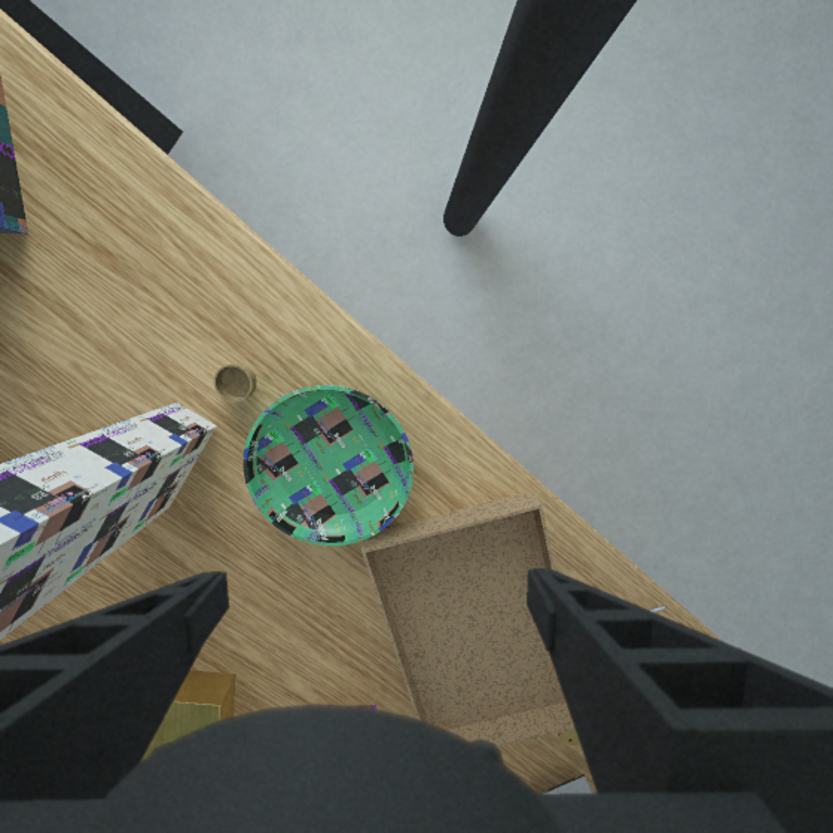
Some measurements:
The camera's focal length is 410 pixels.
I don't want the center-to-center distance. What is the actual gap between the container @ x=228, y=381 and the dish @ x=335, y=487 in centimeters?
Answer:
Approximately 1.9 cm.
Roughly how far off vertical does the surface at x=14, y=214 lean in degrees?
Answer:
Approximately 0 degrees.
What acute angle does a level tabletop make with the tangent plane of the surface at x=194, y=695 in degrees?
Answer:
Approximately 89 degrees.
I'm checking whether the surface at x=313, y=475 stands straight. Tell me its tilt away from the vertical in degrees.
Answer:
Approximately 90 degrees.
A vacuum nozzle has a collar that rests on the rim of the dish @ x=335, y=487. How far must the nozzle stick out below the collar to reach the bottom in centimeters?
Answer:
Approximately 2.1 cm.
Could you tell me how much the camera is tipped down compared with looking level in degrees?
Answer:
Approximately 77 degrees.
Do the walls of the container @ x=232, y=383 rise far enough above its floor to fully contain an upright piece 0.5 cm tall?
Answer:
Yes.
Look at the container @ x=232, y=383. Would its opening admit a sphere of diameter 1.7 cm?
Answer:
Yes.
